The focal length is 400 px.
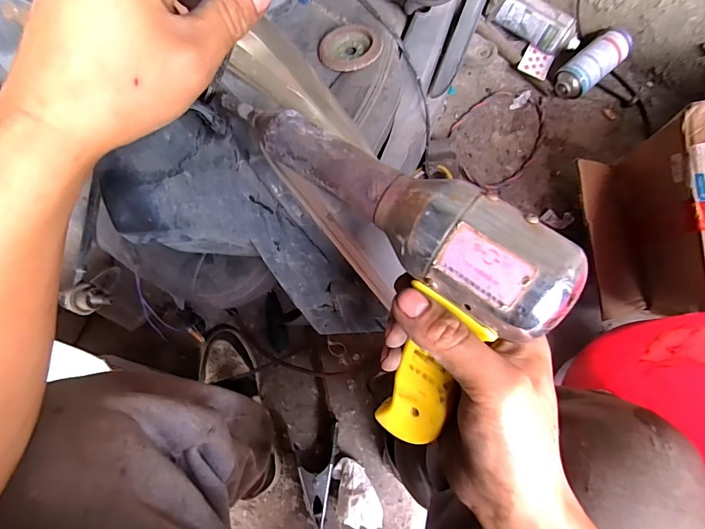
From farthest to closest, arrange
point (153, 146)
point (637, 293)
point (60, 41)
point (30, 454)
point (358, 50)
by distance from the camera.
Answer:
point (637, 293) → point (358, 50) → point (153, 146) → point (30, 454) → point (60, 41)

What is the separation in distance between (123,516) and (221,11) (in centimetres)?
29.8

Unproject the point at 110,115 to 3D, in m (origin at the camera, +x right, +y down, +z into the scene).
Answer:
(-0.100, -0.062, 0.165)

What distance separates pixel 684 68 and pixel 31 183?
0.956m

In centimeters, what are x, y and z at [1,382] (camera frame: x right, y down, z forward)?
(-17.1, 5.7, 19.4)

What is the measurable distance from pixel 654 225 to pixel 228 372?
2.384 feet

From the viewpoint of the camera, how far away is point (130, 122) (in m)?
0.173

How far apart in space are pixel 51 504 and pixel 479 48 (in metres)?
0.873

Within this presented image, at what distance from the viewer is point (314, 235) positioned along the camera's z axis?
297mm

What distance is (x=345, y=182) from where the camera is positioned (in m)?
0.219

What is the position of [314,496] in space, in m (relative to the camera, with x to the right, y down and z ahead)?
(-0.061, 0.374, 0.644)

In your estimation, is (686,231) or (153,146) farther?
(686,231)

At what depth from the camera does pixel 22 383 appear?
20.4 cm

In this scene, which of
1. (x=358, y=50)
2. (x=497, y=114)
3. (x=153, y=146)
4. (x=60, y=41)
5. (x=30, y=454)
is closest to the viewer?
(x=60, y=41)

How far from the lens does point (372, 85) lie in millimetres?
482

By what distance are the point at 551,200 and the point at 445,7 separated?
1.357ft

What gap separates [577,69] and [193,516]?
86.3 centimetres

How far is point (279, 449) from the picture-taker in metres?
0.686

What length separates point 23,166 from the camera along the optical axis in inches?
6.27

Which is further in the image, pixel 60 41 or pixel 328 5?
pixel 328 5

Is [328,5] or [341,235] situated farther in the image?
[328,5]

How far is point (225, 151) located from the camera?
0.969 ft

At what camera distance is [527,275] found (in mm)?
170
